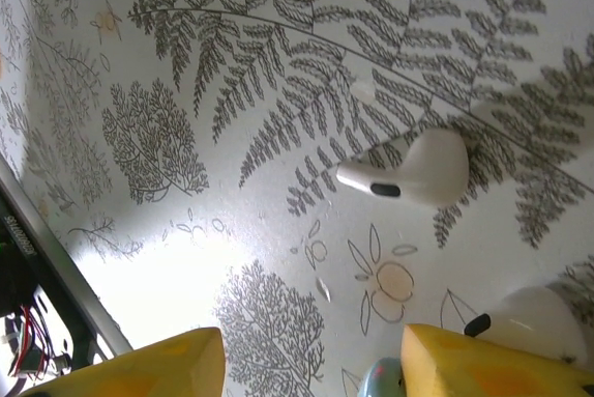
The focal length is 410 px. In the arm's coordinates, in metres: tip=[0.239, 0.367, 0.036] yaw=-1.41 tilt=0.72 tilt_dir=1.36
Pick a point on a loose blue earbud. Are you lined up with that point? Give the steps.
Loose blue earbud: at (381, 396)
Going straight down, the gripper lands at: (366, 307)
Error right in the image ≈ 0.009 m
Error up in the image ≈ -0.020 m
Image right, in the arm's axes = (cos(yaw), sin(yaw)) = (cos(-1.41), sin(-1.41)) = (0.160, -0.987)
Image up, in the arm's axes = (-sin(yaw), cos(yaw)) = (0.987, 0.160)
Move = error right * image right + error up * image up = 0.009 * (0.160, -0.987) + (-0.020) * (0.987, 0.160) = (-0.018, -0.012) m
New position = tip + move = (0.239, 0.367) + (-0.018, -0.012) = (0.221, 0.355) m
Distance to move = sqrt((-0.018)^2 + (-0.012)^2) = 0.022 m
Lined up (within 0.02 m)? 0.022 >= 0.02, so no
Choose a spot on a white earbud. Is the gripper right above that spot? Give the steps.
White earbud: at (414, 169)
Going straight down, the gripper lands at: (366, 307)
Error right in the image ≈ 0.019 m
Error up in the image ≈ 0.042 m
Image right, in the arm's axes = (cos(yaw), sin(yaw)) = (cos(-1.41), sin(-1.41)) = (0.160, -0.987)
Image up, in the arm's axes = (-sin(yaw), cos(yaw)) = (0.987, 0.160)
Move = error right * image right + error up * image up = 0.019 * (0.160, -0.987) + 0.042 * (0.987, 0.160) = (0.044, -0.012) m
New position = tip + move = (0.239, 0.367) + (0.044, -0.012) = (0.283, 0.355) m
Distance to move = sqrt(0.044^2 + (-0.012)^2) = 0.046 m
Lined up (within 0.02 m)? 0.046 >= 0.02, so no
